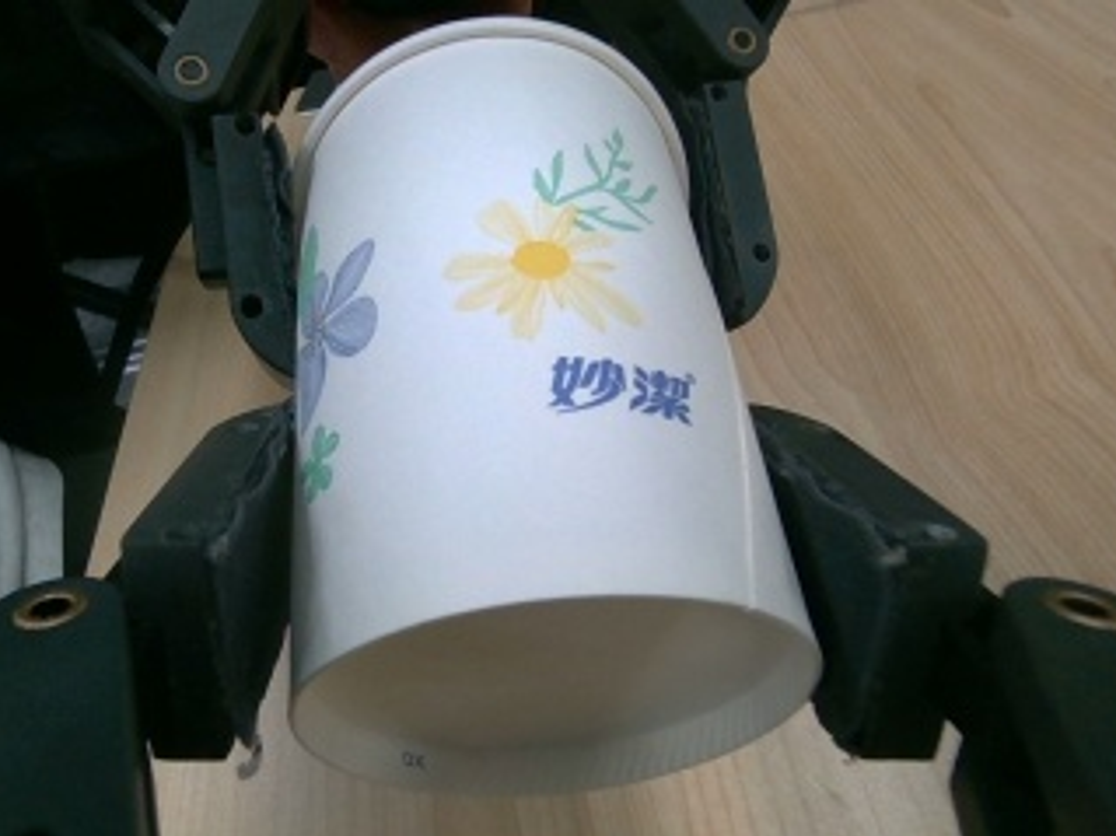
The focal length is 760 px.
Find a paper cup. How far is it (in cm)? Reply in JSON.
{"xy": [551, 627], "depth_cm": 7.0}
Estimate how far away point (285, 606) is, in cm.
8.0
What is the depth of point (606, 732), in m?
0.09
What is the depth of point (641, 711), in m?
0.09
